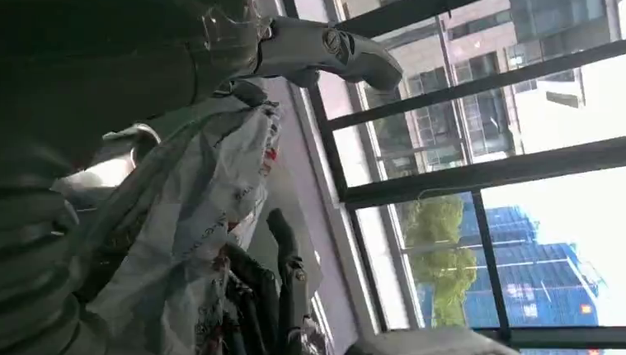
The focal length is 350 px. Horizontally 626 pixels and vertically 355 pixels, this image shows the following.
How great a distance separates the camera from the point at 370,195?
8.076ft

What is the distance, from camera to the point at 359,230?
100.33 inches

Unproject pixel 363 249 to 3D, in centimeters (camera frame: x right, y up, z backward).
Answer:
(36.3, -52.3, -257.3)

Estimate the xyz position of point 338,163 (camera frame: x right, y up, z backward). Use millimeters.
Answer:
(172, 93, -2414)

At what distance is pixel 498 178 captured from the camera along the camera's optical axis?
215.6 cm

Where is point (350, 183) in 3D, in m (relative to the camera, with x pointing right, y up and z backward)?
(0.256, -0.042, -2.467)

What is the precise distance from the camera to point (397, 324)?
2691mm

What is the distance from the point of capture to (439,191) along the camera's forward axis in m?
2.31

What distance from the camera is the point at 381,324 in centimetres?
264.3

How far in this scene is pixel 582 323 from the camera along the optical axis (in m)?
2.19

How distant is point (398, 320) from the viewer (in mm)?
2687

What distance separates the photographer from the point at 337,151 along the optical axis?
2388 millimetres
